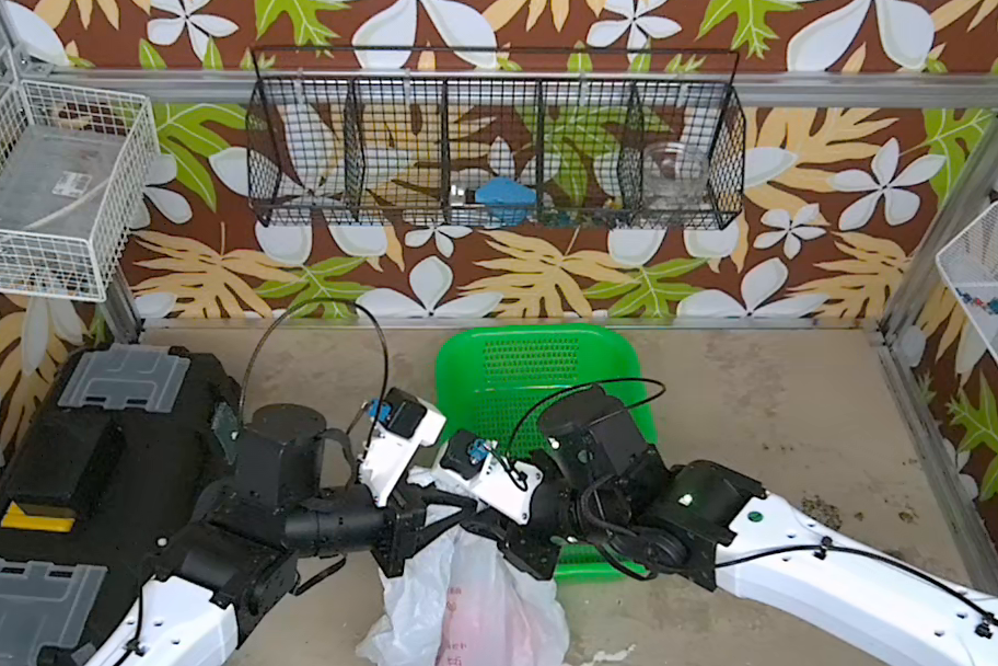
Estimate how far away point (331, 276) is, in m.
1.210
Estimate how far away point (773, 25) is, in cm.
91.0
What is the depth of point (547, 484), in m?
0.689
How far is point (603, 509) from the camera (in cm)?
60.1
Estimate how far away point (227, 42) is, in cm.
92.2
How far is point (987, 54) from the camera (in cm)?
93.3
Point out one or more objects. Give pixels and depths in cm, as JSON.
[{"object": "black wire basket", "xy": [419, 138], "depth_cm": 99.9}, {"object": "blue object in basket", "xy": [507, 198], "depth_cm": 96.6}]
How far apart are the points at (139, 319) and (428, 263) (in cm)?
46.8
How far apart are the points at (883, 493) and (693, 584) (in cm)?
60.0
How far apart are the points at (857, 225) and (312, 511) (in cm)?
89.9
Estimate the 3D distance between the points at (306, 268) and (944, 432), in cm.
96.2
